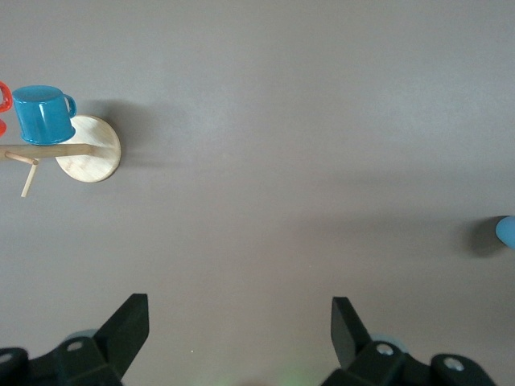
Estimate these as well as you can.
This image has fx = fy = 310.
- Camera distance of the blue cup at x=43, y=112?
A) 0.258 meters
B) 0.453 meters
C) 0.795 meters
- B) 0.453 meters
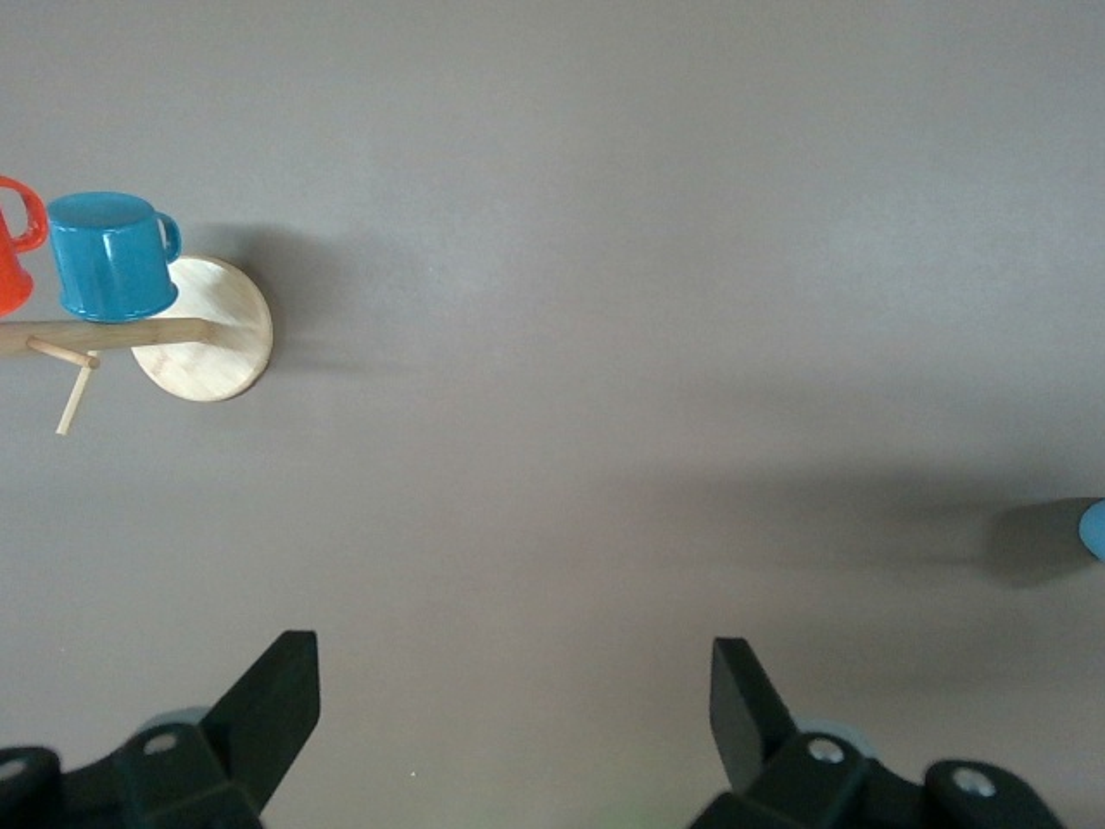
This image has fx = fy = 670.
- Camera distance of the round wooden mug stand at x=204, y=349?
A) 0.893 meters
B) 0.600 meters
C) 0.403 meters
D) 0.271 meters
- B) 0.600 meters
